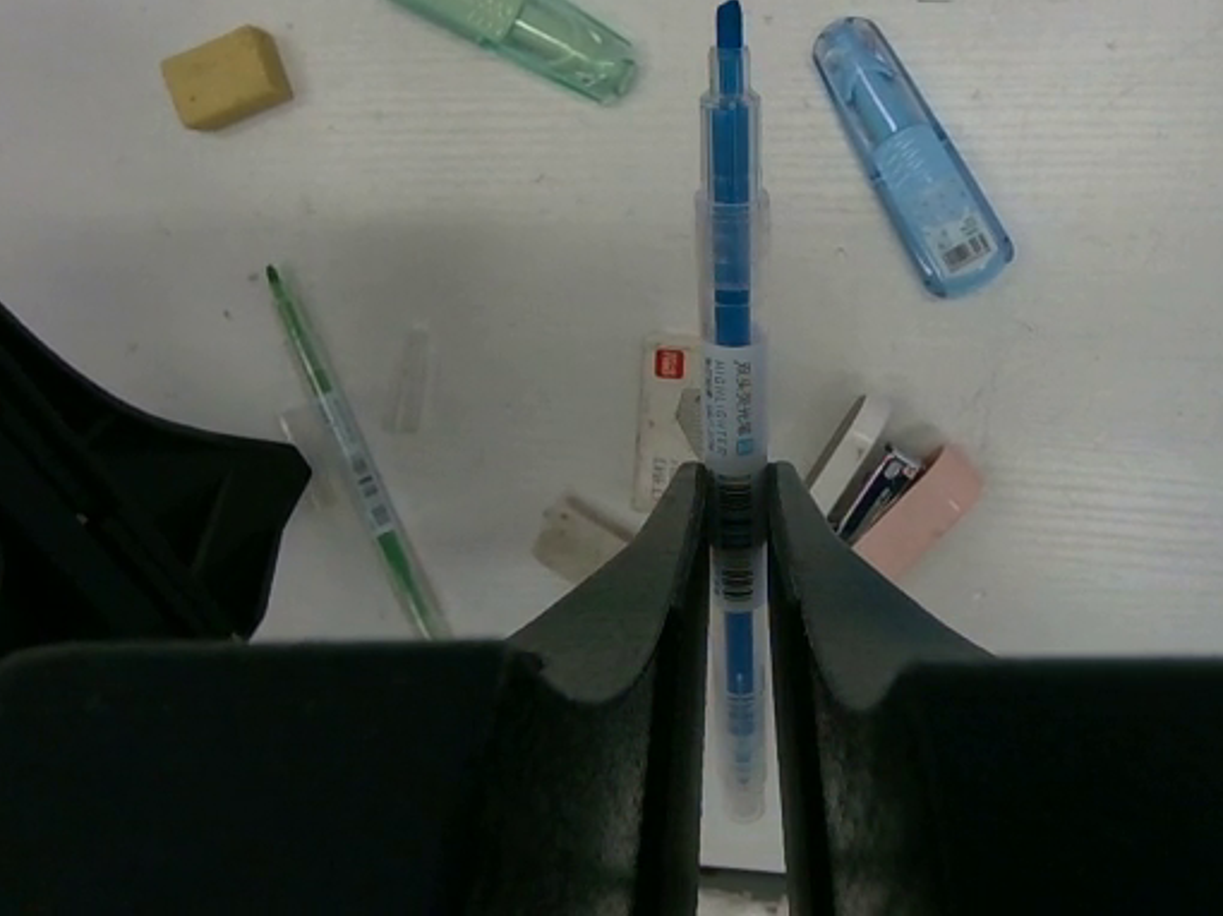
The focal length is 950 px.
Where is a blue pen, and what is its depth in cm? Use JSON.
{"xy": [730, 245], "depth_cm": 12.5}
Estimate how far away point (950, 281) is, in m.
0.267
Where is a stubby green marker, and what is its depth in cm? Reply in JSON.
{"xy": [497, 5], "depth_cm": 27.4}
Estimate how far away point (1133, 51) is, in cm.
26.7
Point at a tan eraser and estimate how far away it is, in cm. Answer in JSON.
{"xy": [221, 75], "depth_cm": 28.7}
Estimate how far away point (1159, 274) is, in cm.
27.2
